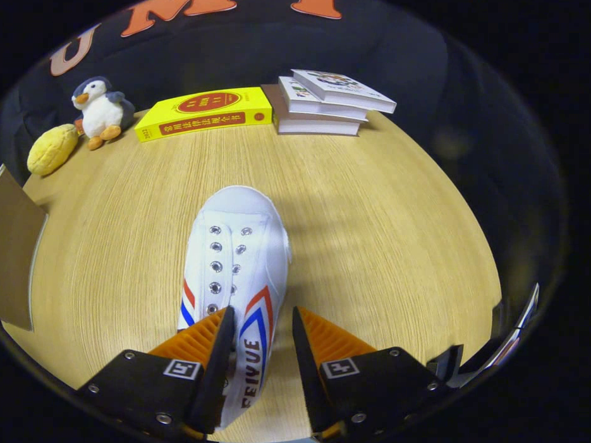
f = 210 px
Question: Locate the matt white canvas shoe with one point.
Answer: <237, 257>

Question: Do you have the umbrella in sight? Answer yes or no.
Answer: No.

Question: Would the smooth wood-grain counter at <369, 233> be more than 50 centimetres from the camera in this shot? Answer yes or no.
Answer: No.

